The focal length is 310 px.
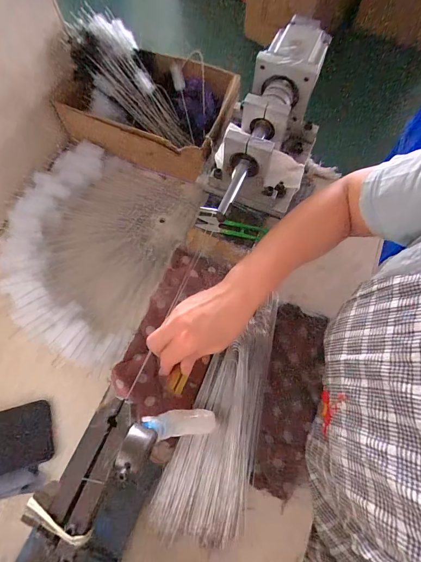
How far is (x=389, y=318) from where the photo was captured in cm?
25.3

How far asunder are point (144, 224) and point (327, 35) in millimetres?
387

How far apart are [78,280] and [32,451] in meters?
0.232

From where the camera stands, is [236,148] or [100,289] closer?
[236,148]

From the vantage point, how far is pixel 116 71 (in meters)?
0.535

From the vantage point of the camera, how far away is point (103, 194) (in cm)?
53.1

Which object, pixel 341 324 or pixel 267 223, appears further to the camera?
pixel 267 223

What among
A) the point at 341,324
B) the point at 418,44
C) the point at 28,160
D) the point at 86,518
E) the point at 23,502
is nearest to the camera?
the point at 86,518

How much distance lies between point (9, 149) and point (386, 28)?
0.562 meters

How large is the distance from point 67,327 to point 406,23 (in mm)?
595

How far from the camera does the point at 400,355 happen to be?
232 mm

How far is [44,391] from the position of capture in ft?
1.395

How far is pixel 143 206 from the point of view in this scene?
0.540 meters

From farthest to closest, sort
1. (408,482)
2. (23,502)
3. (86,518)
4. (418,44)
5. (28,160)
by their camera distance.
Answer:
1. (28,160)
2. (418,44)
3. (23,502)
4. (86,518)
5. (408,482)

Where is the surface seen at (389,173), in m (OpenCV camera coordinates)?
(0.174, -0.105, 0.299)

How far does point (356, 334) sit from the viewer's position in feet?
0.927

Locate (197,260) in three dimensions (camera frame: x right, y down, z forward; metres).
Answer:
(-0.018, -0.030, 0.442)

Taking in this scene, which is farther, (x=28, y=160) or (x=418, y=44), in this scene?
(x=28, y=160)

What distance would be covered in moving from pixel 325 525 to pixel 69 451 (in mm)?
320

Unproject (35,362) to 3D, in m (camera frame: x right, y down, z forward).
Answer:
(-0.246, 0.114, 0.430)

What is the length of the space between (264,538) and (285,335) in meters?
0.249

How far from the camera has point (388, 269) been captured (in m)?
0.277

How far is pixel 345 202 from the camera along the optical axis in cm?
35.7
